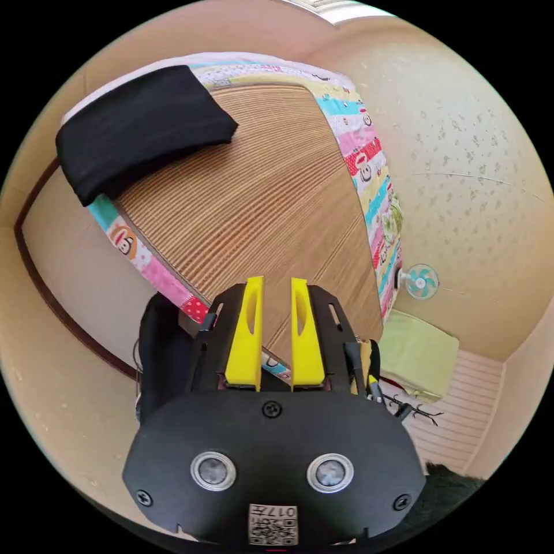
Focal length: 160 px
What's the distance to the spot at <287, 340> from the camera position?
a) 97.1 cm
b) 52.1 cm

b

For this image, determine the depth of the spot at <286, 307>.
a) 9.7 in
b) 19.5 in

b

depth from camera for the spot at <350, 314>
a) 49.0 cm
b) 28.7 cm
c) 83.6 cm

c

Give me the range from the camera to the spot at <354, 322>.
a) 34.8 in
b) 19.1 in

a

